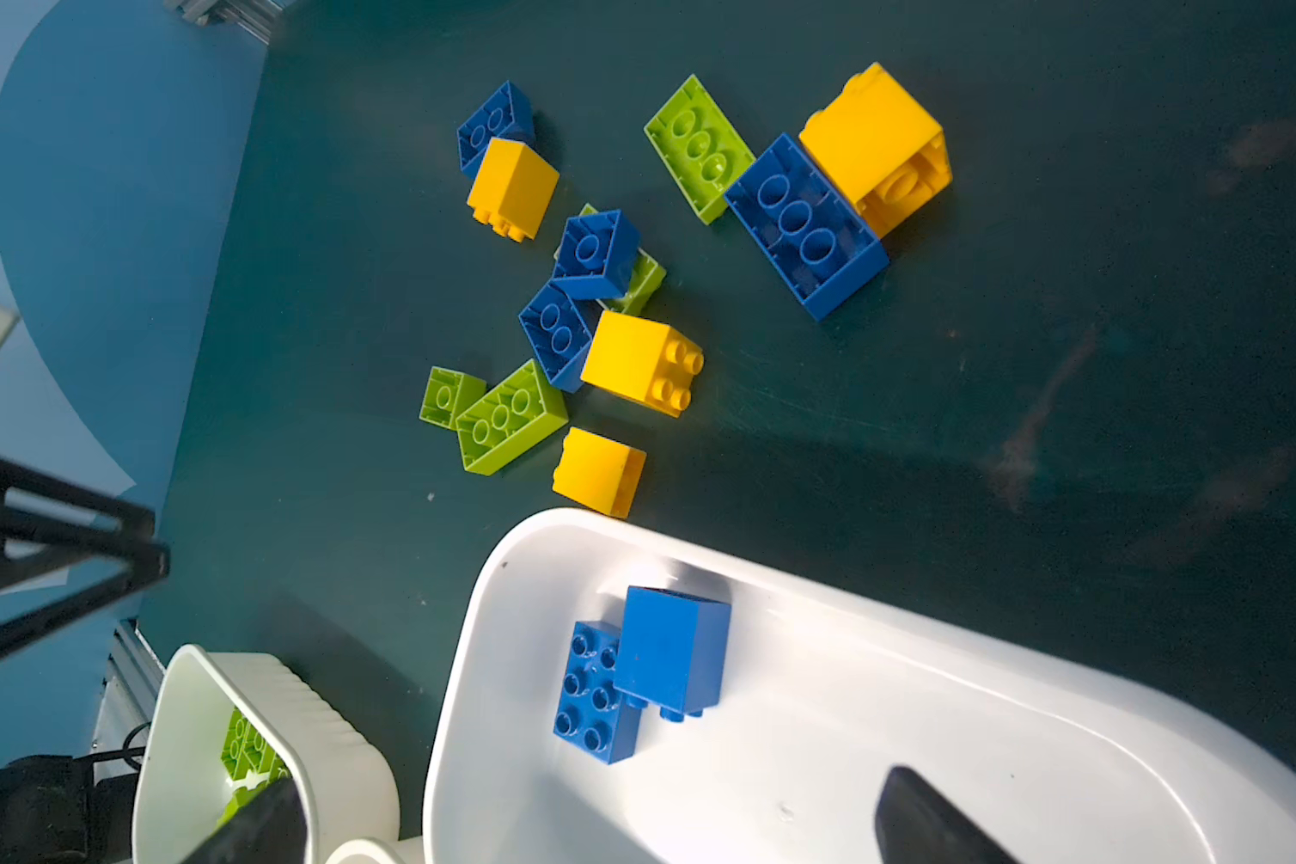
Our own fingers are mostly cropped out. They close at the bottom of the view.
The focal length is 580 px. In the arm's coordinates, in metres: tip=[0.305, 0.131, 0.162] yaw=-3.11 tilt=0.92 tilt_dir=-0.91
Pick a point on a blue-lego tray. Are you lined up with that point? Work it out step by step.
Blue-lego tray: at (775, 859)
Going straight down, the gripper lands at: (824, 704)
Offset right in the image ≈ -0.023 m
Offset up in the image ≈ -0.053 m
Image right, in the arm's axes = (cos(yaw), sin(yaw)) = (cos(-3.11), sin(-3.11)) = (-1.000, -0.032)
Image up, in the arm's axes = (-sin(yaw), cos(yaw)) = (0.032, -1.000)
Move = offset right * image right + offset up * image up = -0.023 * (-1.000, -0.032) + (-0.053) * (0.032, -1.000) = (0.021, 0.054) m
New position = tip + move = (0.305, 0.131) + (0.021, 0.054) = (0.326, 0.185) m
Distance to move = sqrt(0.021^2 + 0.054^2) = 0.058 m
Lined up (within 0.02 m)? 0.058 >= 0.02, so no
